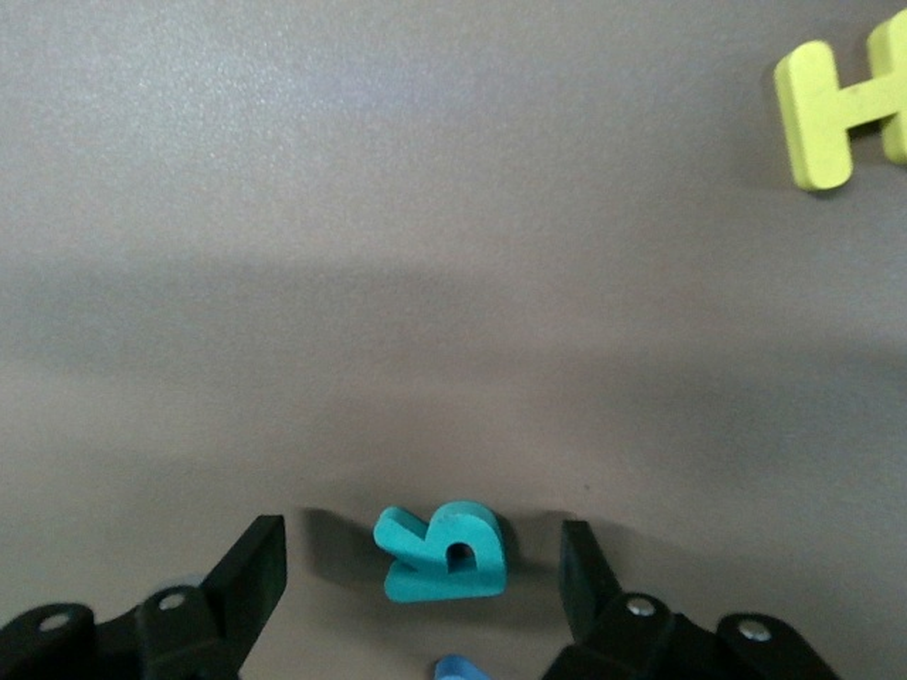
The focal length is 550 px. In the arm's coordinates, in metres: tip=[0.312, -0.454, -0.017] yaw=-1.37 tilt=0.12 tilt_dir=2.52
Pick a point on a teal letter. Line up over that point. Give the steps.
Teal letter: pixel (444, 554)
Going straight down, the gripper lands at: (423, 553)
Gap right in the image ≈ 0.008 m
Gap up in the image ≈ 0.009 m
Image right, in the arm's axes = (cos(yaw), sin(yaw)) = (cos(-1.37), sin(-1.37)) = (0.199, -0.980)
Image up, in the arm's axes = (-sin(yaw), cos(yaw)) = (0.980, 0.199)
Move = gap right · image right + gap up · image up = 0.008 · (0.199, -0.980) + 0.009 · (0.980, 0.199) = (0.010, -0.006) m
New position = tip + move = (0.312, -0.454) + (0.010, -0.006) = (0.322, -0.460) m
Length of the move = √(0.010² + (-0.006)²) = 0.012 m
Lined up already (within 0.02 m)? 0.012 < 0.02, so yes
